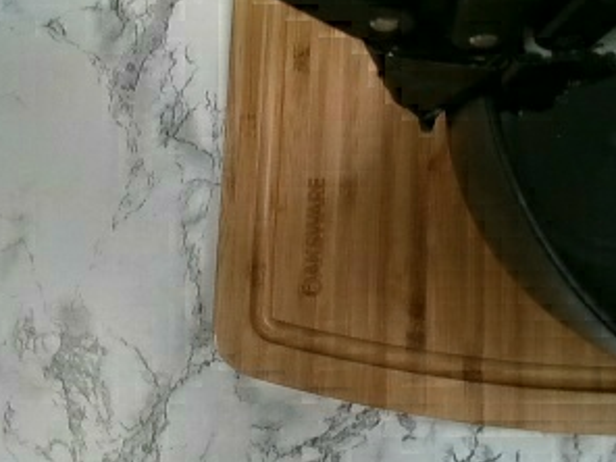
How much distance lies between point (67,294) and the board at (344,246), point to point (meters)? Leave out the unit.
0.130

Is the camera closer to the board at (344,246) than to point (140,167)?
yes

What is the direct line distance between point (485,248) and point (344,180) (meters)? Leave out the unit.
0.063

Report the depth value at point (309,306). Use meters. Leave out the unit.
0.256

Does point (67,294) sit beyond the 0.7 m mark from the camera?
no

